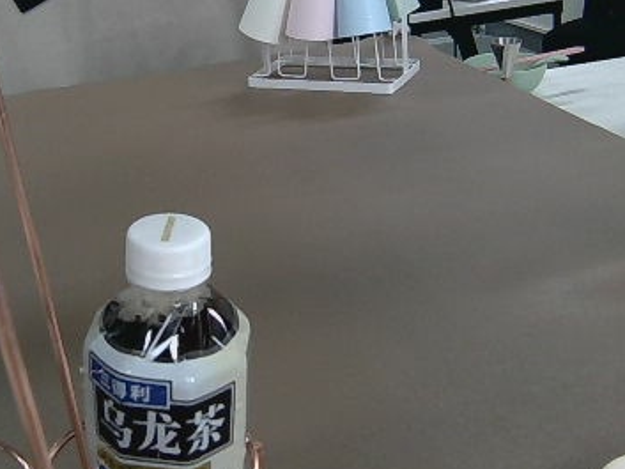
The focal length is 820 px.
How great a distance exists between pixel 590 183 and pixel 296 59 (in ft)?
1.986

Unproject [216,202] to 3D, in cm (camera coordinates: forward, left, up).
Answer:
(84.0, 9.8, 3.3)

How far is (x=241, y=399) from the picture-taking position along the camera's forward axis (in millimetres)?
299

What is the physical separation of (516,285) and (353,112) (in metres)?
0.469

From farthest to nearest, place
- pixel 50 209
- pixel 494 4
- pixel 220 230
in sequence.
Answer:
pixel 494 4 > pixel 50 209 > pixel 220 230

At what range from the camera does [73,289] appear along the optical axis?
691 millimetres

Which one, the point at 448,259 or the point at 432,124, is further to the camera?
the point at 432,124

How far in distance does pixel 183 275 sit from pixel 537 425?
0.310 m

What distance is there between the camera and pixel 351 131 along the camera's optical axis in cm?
100.8

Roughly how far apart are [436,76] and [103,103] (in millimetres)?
495

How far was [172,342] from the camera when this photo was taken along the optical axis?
0.278 metres

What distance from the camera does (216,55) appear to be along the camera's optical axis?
1.961m

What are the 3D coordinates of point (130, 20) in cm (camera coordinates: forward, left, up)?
(186.9, 42.8, 50.5)

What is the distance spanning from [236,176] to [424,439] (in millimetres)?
463

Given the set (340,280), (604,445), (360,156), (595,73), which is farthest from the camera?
(595,73)

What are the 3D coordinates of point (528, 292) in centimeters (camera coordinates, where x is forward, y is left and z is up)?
(65.0, -16.2, -4.3)

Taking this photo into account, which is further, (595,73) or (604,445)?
(595,73)

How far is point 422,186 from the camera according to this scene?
2.768 feet

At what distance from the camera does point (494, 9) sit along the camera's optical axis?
2125 mm

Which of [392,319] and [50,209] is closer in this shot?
[392,319]

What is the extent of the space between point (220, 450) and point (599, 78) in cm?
133.4

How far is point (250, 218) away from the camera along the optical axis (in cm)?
80.0

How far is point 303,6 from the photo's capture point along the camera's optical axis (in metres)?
1.115
